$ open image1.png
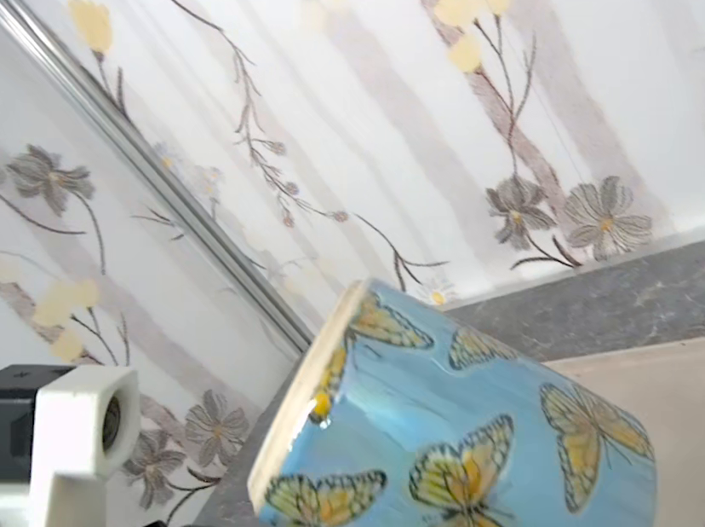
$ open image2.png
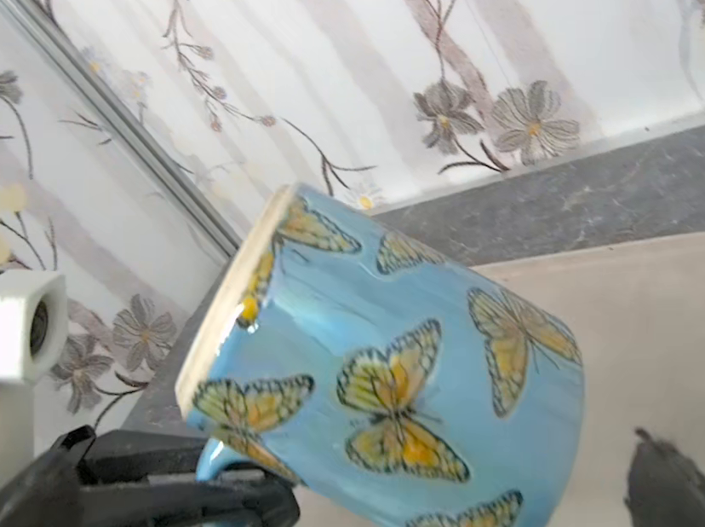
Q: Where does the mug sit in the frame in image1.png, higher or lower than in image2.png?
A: Lower.
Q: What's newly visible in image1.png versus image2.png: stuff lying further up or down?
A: Up.
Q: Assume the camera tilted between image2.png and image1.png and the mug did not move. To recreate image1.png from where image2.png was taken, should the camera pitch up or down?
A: Up.
